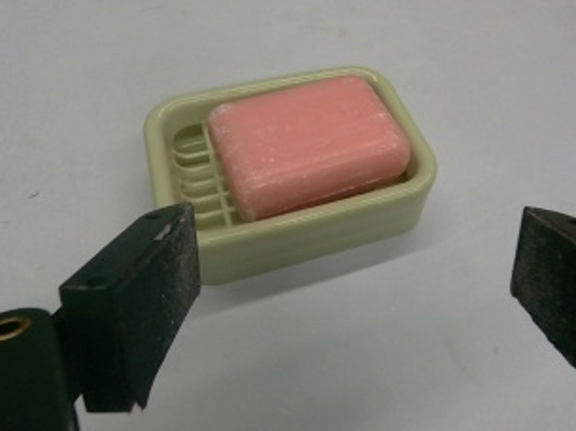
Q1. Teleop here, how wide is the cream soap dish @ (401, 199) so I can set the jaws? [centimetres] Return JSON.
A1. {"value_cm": 12.1}

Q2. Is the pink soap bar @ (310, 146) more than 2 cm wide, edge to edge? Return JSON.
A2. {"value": true}

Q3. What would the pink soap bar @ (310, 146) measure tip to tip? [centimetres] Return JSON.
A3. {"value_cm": 7.5}

